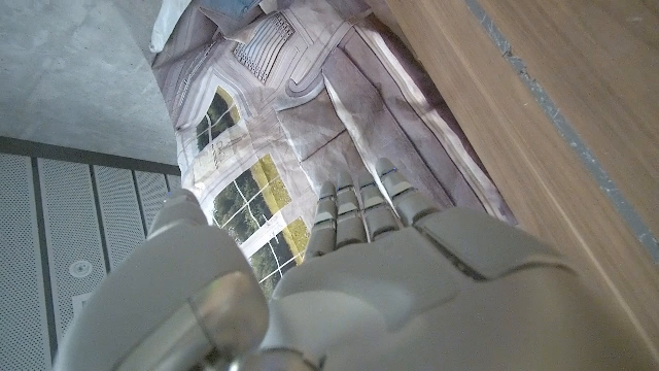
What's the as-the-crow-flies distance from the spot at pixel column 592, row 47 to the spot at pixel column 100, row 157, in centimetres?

~184.4 centimeters

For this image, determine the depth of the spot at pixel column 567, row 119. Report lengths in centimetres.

The depth is 21.0 centimeters.

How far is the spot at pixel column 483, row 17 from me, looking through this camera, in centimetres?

Around 25.3 centimeters.

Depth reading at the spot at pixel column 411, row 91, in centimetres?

I'd estimate 55.6 centimeters.

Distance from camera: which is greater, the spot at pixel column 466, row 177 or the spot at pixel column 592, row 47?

The spot at pixel column 466, row 177 sits farther back.

